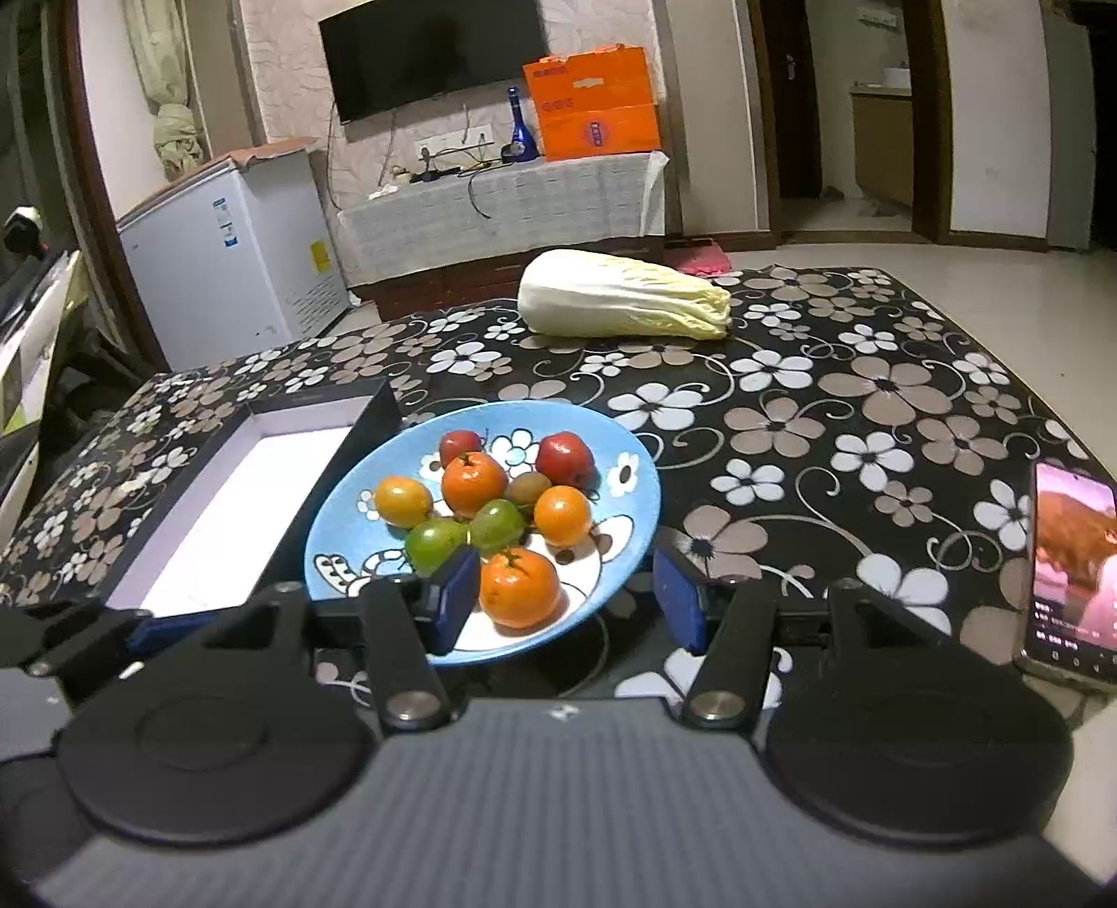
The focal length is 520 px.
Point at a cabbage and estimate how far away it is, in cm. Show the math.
Position in the image: (572, 291)
Edge pixels: (519, 291), (729, 298)
Apparent size = sqrt((729 - 519)**2 + (298 - 291)**2) = 210 px
Physical size ~ 19.8 cm
Depth = focal length * physical size / apparent size = 520 * 19.8 / 210 = 49.0 cm
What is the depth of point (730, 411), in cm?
37.1
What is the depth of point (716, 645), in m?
0.072
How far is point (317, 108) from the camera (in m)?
1.824
